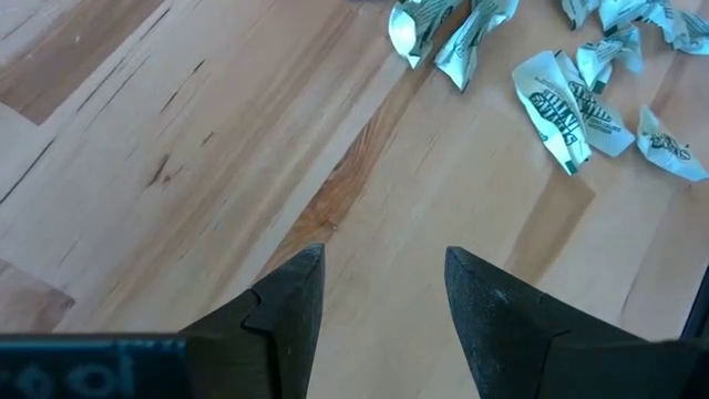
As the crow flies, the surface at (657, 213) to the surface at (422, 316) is 15.8 cm.
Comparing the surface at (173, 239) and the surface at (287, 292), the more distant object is the surface at (173, 239).
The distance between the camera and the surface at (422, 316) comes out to 15.4 cm.
